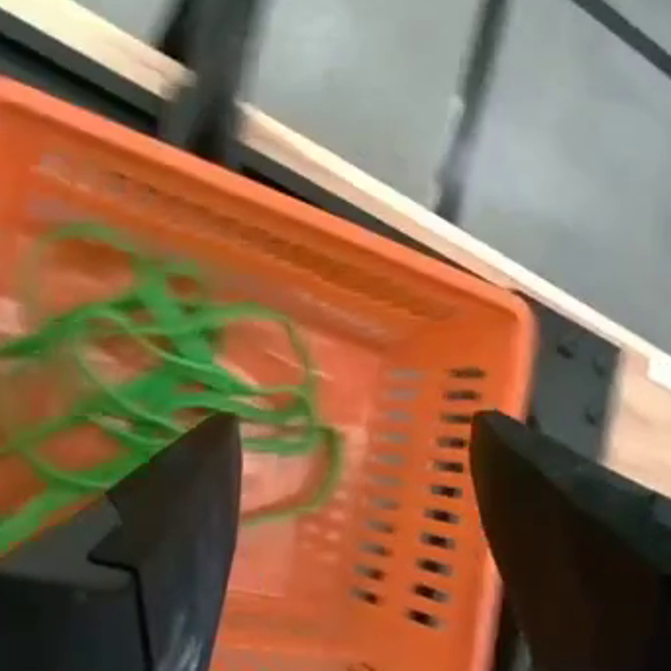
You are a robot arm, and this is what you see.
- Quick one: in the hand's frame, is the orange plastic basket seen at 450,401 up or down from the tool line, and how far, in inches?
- 1.3 inches down
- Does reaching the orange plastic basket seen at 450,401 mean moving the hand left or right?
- Right
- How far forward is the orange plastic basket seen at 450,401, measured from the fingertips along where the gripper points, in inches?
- 3.0 inches
